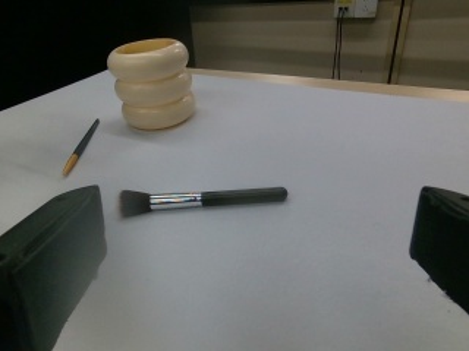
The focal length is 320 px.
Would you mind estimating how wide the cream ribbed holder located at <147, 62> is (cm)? 9.6 cm
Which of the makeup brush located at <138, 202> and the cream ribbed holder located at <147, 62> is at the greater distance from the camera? the cream ribbed holder
